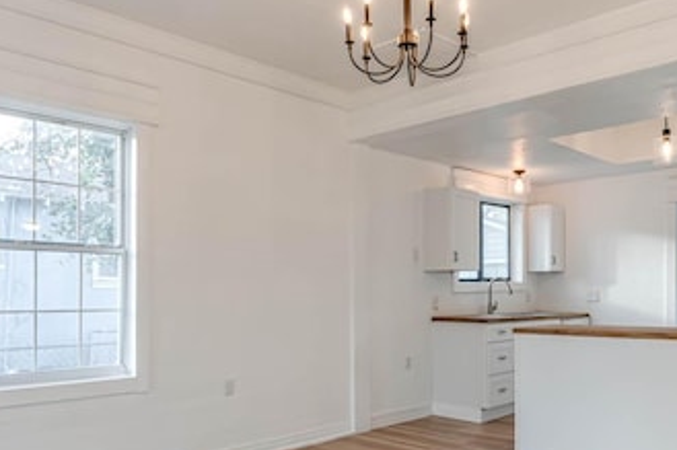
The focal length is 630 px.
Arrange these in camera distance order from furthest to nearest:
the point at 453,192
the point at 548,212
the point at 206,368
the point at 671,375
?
the point at 548,212
the point at 453,192
the point at 206,368
the point at 671,375

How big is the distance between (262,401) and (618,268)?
437cm

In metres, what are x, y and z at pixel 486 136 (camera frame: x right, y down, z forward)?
(1.23, -0.72, 5.18)

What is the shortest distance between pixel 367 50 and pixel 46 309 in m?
2.41

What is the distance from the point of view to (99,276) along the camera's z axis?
3.89 metres

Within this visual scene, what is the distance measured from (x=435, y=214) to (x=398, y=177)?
0.50 metres

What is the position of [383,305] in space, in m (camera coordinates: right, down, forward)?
(0.41, 0.71, 5.45)

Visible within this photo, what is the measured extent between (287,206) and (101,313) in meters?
1.50

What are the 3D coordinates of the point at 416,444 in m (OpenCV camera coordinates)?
(0.60, 1.68, 4.60)

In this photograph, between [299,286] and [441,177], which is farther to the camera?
[441,177]

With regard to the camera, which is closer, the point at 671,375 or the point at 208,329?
the point at 671,375

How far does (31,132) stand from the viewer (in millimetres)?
3772

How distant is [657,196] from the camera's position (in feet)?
21.1

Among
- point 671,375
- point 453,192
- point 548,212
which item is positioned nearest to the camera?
point 671,375

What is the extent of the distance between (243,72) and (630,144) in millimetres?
3987

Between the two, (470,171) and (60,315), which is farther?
(470,171)

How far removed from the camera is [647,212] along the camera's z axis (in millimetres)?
6511

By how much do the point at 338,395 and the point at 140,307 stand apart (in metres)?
1.82

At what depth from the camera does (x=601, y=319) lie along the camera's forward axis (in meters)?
6.80

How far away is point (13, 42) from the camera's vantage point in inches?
142

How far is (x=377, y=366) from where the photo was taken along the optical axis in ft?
17.5

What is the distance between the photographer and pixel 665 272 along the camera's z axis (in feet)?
20.6

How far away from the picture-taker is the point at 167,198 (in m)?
4.10
